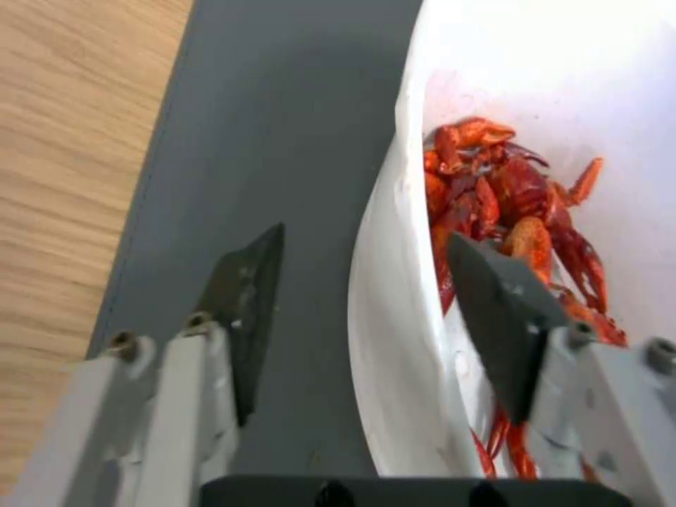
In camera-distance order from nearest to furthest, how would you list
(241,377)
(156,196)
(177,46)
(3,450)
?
1. (241,377)
2. (3,450)
3. (156,196)
4. (177,46)

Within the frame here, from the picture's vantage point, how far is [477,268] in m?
0.103

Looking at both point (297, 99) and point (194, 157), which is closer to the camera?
point (194, 157)

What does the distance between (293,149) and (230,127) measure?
34 mm

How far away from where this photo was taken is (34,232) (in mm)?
135

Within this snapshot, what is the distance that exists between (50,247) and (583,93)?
26.0cm

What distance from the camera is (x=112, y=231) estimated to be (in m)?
0.145

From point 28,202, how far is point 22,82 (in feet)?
0.147

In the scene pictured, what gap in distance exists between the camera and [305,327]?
163mm

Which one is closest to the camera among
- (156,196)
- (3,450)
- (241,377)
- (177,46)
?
(241,377)

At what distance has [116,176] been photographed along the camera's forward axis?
0.152 m

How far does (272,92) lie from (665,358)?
183 millimetres

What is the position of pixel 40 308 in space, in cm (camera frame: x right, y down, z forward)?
(-11.4, 1.6, 12.9)

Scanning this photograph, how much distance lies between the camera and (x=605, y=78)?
0.175 meters

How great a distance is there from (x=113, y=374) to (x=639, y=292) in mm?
251

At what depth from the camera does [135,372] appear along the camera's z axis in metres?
0.074

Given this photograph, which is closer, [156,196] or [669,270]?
[156,196]

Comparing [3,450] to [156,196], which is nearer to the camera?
[3,450]

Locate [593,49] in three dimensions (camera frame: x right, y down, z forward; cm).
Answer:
(12.8, -7.7, 16.9)

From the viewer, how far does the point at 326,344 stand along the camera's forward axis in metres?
0.164

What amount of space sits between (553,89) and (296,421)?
18.5 cm

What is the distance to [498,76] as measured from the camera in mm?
171

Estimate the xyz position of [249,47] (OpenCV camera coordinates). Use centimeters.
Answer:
(-5.1, -9.0, 19.6)
